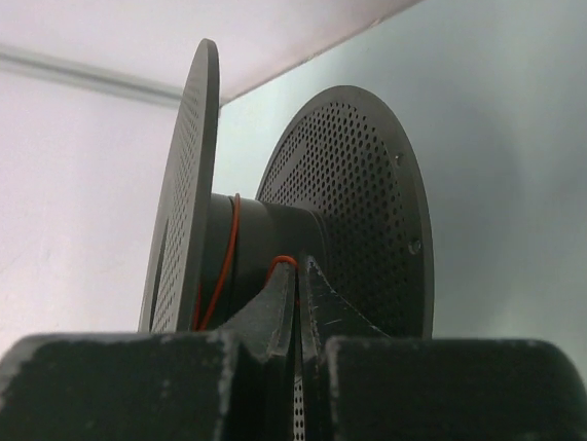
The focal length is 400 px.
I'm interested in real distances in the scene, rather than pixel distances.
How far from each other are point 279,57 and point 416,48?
18.0cm

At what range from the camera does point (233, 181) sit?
1.768 ft

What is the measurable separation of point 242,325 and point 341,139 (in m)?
0.115

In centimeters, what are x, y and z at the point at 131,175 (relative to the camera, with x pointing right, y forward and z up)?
(-26.3, 65.4, 7.3)

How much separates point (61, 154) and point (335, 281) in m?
0.590

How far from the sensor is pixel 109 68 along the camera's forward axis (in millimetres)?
552

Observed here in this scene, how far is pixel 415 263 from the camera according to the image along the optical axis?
131 mm

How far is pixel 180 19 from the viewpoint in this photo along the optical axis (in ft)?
1.159

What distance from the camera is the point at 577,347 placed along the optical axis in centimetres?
14.3

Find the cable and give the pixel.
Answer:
(230, 248)

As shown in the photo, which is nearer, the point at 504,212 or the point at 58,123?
the point at 504,212

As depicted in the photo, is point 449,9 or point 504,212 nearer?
point 504,212

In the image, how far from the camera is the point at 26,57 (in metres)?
0.553

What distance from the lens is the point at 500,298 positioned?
0.173 metres

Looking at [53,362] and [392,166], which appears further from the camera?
[392,166]

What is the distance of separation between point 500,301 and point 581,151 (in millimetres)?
69

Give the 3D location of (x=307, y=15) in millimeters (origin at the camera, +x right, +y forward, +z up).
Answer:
(11, 294, 151)

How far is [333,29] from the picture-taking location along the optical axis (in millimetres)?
310
